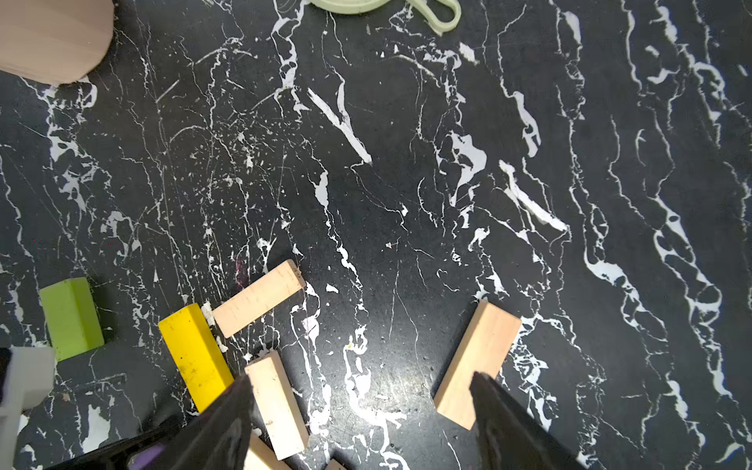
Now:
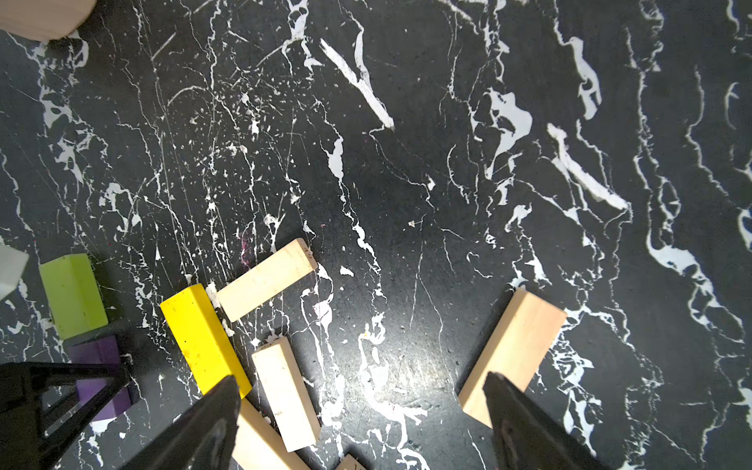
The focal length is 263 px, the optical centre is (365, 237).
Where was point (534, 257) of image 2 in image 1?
[493, 273]
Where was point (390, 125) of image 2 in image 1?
[368, 160]
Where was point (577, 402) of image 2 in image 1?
[536, 400]
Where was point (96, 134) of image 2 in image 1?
[101, 167]
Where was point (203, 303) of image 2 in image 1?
[199, 321]
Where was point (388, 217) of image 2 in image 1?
[368, 240]
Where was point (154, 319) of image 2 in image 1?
[150, 338]
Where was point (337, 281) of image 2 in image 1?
[323, 297]
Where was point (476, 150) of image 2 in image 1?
[441, 182]
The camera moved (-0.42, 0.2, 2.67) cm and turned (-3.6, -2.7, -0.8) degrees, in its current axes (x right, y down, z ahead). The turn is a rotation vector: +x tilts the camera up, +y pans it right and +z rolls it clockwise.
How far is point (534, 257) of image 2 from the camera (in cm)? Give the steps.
Match in image 1: (493, 273)
Lens distortion: small
Corrected for the turn = (493, 273) rotated by (3.6, 2.7, 0.8) degrees = (507, 259)
Parallax in x = 507 − 534 = -27 px
Pixels from centre = 507 − 365 = 142 px
Depth = (focal length × move right − pixels from centre × move ahead) ÷ parallax = (263 × (-0.42) − 142 × 2.67) ÷ (-27) = (-110.46 − 379.14) ÷ (-27) = -489.6 ÷ (-27) = 18.1 cm
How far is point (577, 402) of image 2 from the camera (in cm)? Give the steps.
Match in image 1: (536, 400)
Lens distortion: small, but non-square pixels can throw off triangulation
Depth ≈ 18.9 cm
